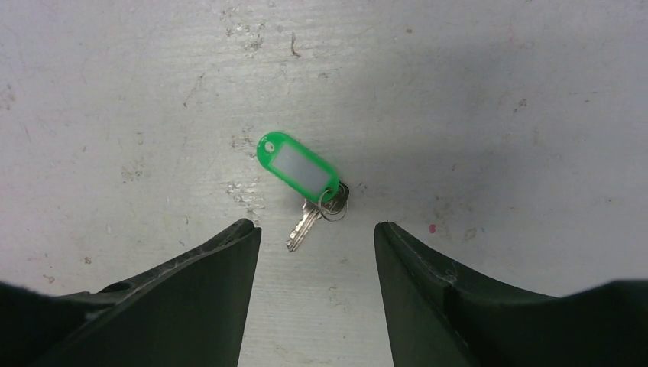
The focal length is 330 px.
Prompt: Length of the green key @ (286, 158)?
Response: About 4.8 centimeters, I think.

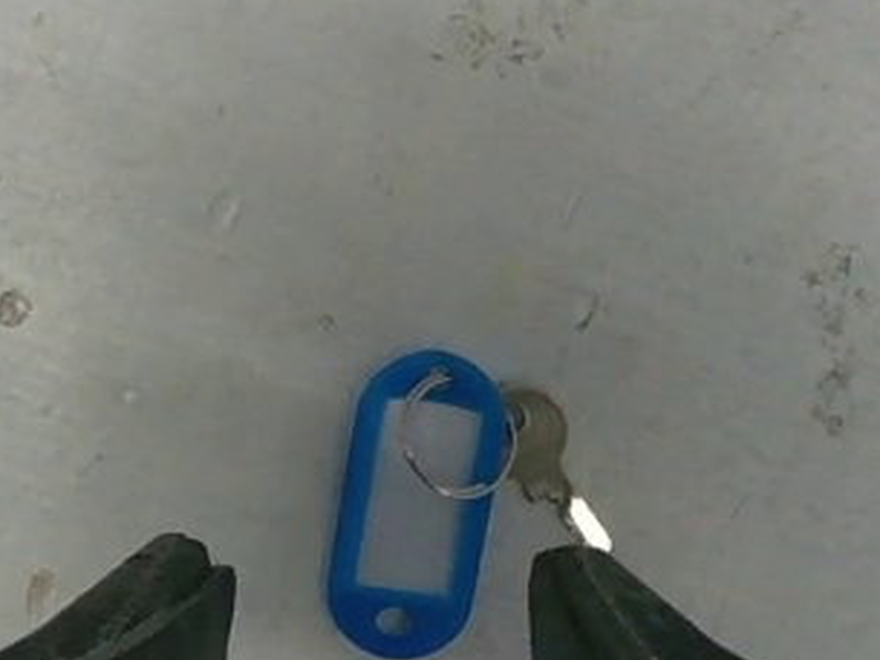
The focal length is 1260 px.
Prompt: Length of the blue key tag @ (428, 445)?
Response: About 4.9 centimeters, I think.

